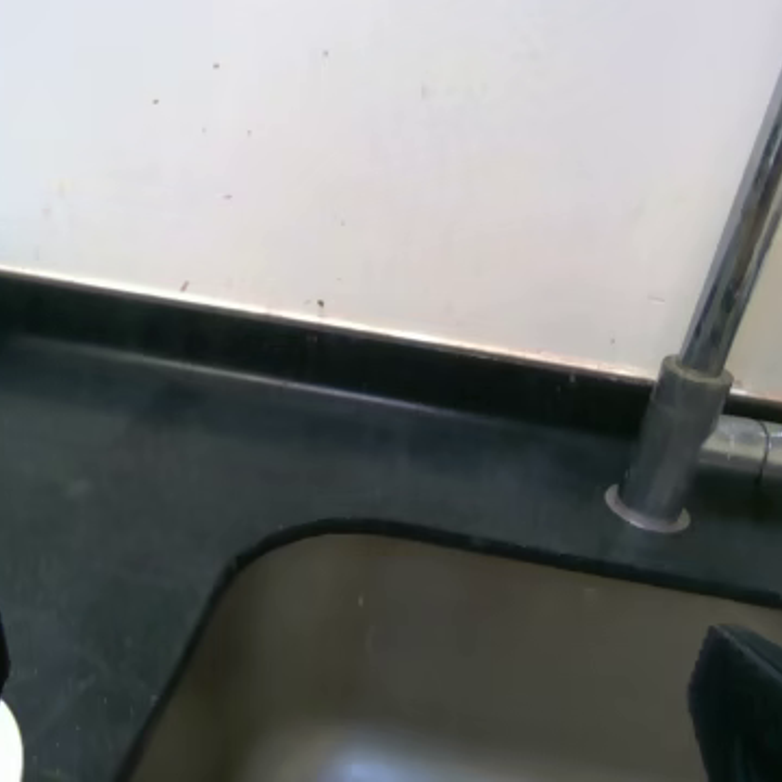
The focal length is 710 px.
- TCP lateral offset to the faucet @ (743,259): 191mm to the right.
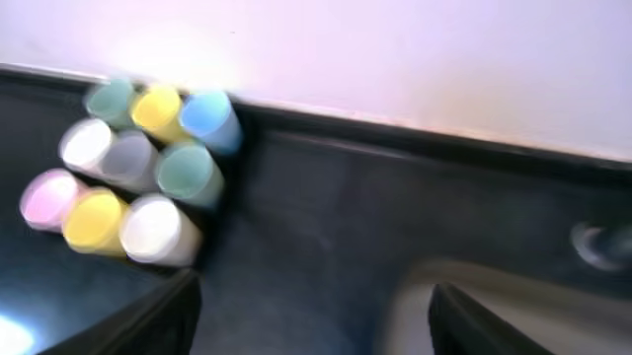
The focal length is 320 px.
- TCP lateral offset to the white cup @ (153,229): 198mm to the left.
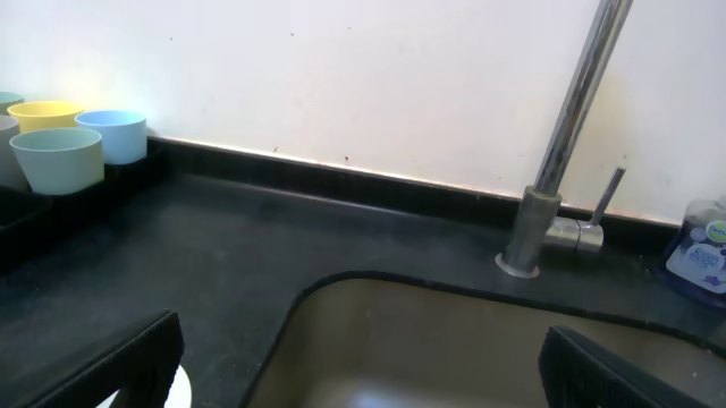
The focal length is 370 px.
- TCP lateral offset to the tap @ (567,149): 193mm to the right.
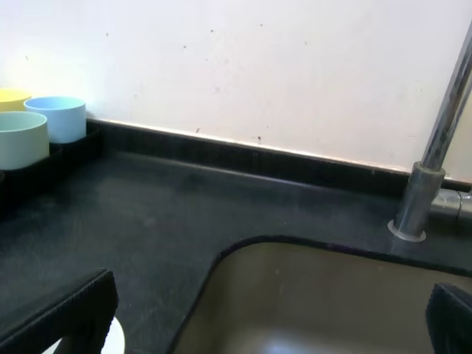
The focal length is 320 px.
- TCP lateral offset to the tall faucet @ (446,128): 189mm to the right.
